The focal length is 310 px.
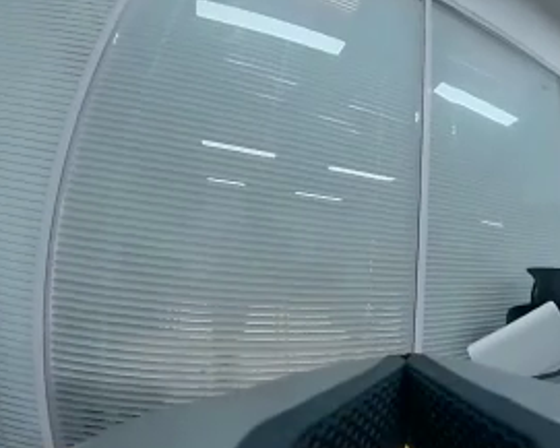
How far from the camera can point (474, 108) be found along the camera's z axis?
1061 mm

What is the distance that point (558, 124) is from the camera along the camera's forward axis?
1.18 m

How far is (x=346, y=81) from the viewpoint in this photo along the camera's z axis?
97.5cm

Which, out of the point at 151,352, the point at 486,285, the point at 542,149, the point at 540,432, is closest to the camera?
the point at 540,432

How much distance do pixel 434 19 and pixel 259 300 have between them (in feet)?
4.33

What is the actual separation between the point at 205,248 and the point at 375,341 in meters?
0.56

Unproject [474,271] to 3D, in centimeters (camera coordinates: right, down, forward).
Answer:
(69.1, 18.9, 97.7)

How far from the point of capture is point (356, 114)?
0.97 m

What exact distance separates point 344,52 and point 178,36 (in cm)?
53.5

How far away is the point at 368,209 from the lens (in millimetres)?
944

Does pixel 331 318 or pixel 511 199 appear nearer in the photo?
pixel 331 318

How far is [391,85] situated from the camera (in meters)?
1.00

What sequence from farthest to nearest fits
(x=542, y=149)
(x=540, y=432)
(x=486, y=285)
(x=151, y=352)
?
(x=542, y=149) → (x=486, y=285) → (x=151, y=352) → (x=540, y=432)

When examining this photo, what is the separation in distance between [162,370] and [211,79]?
79.6 centimetres

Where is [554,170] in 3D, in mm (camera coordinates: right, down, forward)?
(1347, -270, 1128)

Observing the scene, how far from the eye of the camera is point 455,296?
3.130 ft

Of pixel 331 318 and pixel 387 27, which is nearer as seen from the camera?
pixel 331 318

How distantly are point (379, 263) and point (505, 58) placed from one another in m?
1.26

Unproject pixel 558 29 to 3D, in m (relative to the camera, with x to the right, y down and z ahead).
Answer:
(1.814, -1.409, 1.326)

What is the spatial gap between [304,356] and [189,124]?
71.4 cm

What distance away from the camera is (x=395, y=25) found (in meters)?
1.04

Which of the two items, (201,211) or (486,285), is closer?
(201,211)

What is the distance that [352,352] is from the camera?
0.89 m
